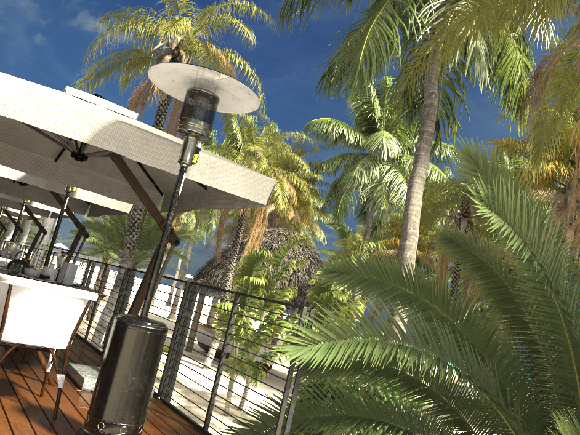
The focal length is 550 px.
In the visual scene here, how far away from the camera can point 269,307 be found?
1416 centimetres

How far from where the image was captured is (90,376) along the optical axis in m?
4.34

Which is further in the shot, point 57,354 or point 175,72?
point 57,354

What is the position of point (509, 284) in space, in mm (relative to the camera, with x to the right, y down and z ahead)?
(1964, 599, 4929)

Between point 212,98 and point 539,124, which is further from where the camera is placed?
point 539,124

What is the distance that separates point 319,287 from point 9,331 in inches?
325

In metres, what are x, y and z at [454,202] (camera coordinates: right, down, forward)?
(5.72, -0.52, 19.12)

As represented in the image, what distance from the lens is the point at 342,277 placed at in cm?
472

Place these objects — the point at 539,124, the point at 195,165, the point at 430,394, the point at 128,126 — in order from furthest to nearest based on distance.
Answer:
the point at 539,124 > the point at 430,394 > the point at 195,165 > the point at 128,126

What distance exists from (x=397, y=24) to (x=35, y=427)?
10257mm

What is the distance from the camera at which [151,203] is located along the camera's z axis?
481 centimetres

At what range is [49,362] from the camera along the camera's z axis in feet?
12.3

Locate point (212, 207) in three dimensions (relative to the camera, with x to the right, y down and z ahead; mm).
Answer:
(-709, -96, 4957)

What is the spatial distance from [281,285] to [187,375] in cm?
536

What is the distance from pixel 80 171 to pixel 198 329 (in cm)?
2137

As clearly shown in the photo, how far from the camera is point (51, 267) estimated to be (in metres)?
4.28

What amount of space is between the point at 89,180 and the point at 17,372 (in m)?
2.12

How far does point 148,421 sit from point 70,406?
1.74 feet

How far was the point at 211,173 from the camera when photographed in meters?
3.84

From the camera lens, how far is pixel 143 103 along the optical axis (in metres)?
19.4

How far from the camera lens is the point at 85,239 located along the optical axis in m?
7.73

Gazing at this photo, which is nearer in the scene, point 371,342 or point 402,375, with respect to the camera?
point 371,342

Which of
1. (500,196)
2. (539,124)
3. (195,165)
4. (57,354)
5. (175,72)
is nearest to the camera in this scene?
(500,196)
